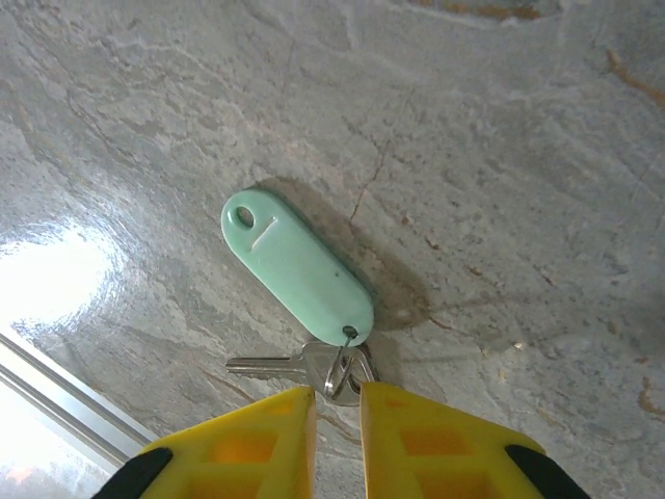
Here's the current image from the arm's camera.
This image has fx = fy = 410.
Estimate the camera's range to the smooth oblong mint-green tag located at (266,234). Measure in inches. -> about 4.0 in
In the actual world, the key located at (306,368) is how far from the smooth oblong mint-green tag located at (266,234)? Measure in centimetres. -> about 4.4 cm
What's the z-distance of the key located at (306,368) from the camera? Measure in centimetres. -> about 12.0 cm
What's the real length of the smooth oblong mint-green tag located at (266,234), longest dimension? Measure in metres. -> about 0.049 m
